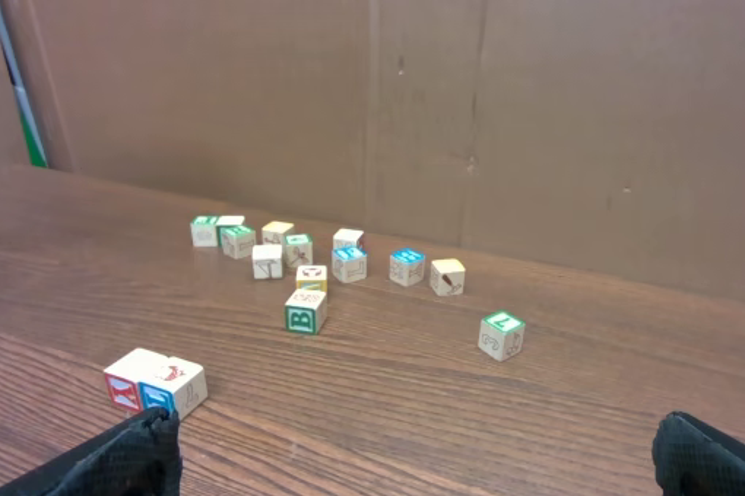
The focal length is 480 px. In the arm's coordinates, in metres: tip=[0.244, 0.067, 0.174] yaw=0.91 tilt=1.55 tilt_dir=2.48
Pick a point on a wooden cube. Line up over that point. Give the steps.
Wooden cube: pixel (447, 269)
Going straight down, the gripper lands: below the image
Gap right in the image ≈ 0.030 m
Gap up in the image ≈ 0.396 m
Image right, in the arm's axes = (cos(yaw), sin(yaw)) = (cos(0.91), sin(0.91)) = (0.614, 0.790)
Image up, in the arm's axes = (-sin(yaw), cos(yaw)) = (-0.790, 0.614)
Move = gap right · image right + gap up · image up = 0.030 · (0.614, 0.790) + 0.396 · (-0.790, 0.614) = (-0.294, 0.267) m
Goal = tip + move = (0.244, 0.067) + (-0.294, 0.267) = (-0.050, 0.334) m
Distance to move = √((-0.294)² + 0.267²) = 0.397 m
Already lined up (within 0.02 m)? 0.397 ≥ 0.02, so no
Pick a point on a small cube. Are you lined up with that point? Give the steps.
Small cube: pixel (501, 327)
Going straight down, the gripper lands: below the image
Gap right in the image ≈ 0.075 m
Gap up in the image ≈ 0.284 m
Image right, in the arm's axes = (cos(yaw), sin(yaw)) = (cos(0.91), sin(0.91)) = (0.614, 0.790)
Image up, in the arm's axes = (-sin(yaw), cos(yaw)) = (-0.790, 0.614)
Move = gap right · image right + gap up · image up = 0.075 · (0.614, 0.790) + 0.284 · (-0.790, 0.614) = (-0.178, 0.234) m
Goal = tip + move = (0.244, 0.067) + (-0.178, 0.234) = (0.066, 0.301) m
Distance to move = √((-0.178)² + 0.234²) = 0.294 m
Lined up (within 0.02 m)? 0.294 ≥ 0.02, so no
